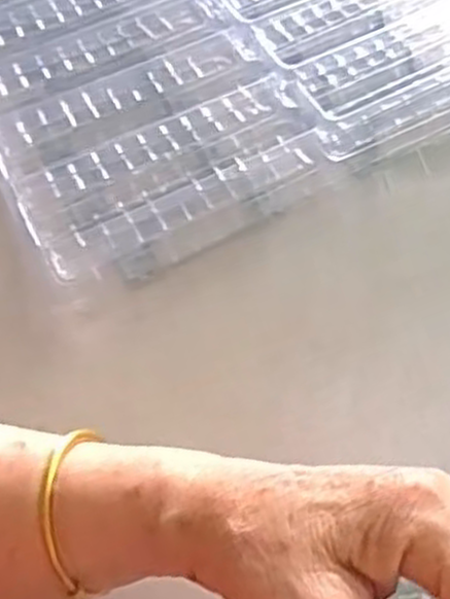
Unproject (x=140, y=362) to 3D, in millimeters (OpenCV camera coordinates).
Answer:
(-44, 33, 445)

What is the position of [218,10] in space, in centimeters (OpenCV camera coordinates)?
(-0.4, -19.1, 52.9)

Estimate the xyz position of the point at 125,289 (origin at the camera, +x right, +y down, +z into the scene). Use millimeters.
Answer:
(-55, -6, 468)

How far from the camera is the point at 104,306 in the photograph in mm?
465

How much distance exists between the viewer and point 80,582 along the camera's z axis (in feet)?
1.087

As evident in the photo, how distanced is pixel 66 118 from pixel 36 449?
22.8cm

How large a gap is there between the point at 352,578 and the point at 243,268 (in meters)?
0.236

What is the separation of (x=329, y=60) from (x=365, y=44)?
0.027m

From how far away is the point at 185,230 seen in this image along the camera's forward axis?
17.78 inches

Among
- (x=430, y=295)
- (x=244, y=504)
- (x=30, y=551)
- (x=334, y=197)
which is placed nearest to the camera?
(x=244, y=504)

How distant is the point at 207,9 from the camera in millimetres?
535

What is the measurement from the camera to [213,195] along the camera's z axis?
1.498ft

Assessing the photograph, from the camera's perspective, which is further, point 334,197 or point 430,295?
point 334,197

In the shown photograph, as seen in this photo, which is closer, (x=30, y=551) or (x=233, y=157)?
(x=30, y=551)

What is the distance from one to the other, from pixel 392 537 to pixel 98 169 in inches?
11.40

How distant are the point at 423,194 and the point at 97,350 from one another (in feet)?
0.687

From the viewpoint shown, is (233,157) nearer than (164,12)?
Yes

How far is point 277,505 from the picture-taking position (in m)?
0.274

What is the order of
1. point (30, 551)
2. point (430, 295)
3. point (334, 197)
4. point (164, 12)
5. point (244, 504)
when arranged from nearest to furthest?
point (244, 504), point (30, 551), point (430, 295), point (334, 197), point (164, 12)

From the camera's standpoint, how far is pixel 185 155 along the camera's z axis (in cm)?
47.1

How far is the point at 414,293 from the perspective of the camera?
17.27 inches

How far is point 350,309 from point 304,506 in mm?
186

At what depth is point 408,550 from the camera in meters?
0.249
